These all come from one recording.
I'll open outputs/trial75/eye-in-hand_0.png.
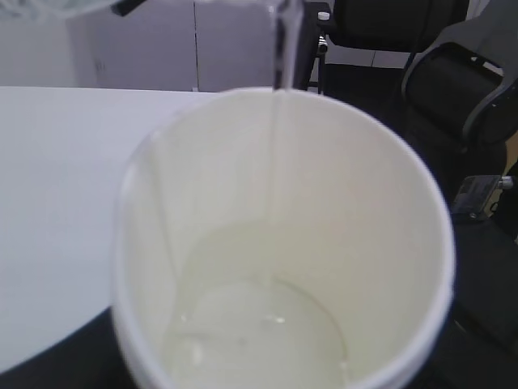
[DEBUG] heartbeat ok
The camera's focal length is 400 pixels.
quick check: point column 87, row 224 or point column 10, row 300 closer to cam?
point column 10, row 300
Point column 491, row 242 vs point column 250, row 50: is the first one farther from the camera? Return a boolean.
False
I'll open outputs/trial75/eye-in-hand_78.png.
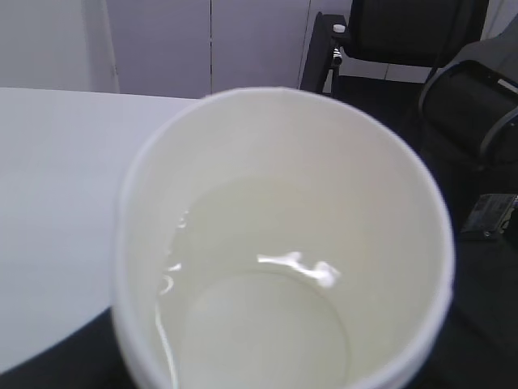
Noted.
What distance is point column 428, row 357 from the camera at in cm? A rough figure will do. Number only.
7
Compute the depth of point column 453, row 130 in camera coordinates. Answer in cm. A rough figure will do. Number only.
35
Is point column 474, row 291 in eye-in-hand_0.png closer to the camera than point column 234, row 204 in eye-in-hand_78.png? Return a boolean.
False
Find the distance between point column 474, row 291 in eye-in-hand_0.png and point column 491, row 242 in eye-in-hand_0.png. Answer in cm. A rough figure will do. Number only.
8
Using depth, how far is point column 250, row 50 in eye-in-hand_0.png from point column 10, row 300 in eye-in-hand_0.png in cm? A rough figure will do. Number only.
158
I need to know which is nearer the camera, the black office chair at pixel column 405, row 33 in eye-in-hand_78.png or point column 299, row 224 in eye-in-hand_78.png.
point column 299, row 224 in eye-in-hand_78.png
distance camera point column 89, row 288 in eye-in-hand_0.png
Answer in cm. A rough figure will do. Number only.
36
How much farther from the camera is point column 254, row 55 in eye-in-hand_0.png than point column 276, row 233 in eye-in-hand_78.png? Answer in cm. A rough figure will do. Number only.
165
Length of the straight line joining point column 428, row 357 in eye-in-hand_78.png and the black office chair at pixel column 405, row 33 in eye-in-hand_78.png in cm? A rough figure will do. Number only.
150
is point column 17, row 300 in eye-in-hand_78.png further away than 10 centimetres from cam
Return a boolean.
True
